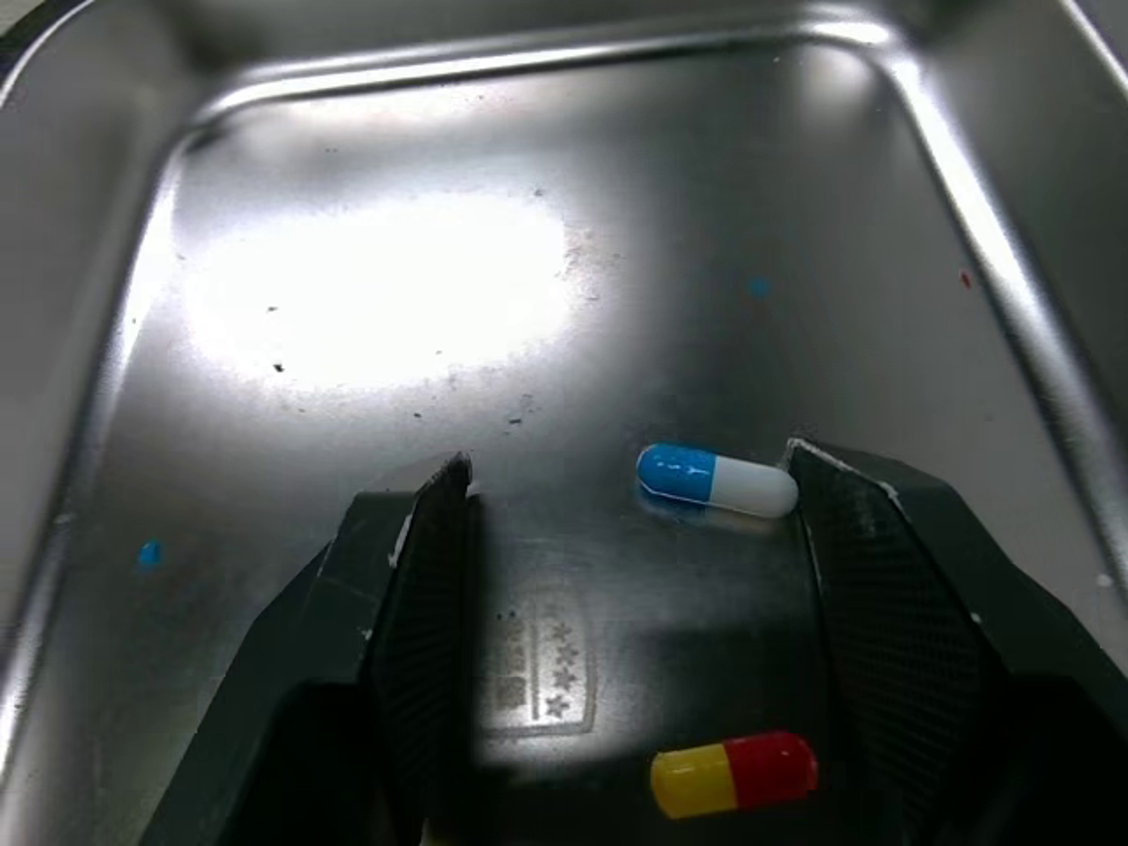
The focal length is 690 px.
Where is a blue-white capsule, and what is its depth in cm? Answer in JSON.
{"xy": [714, 480], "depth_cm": 9.9}
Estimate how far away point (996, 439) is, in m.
0.101
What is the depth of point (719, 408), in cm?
10.7
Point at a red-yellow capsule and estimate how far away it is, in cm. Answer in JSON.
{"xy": [732, 774], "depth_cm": 8.1}
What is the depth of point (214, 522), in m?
0.104
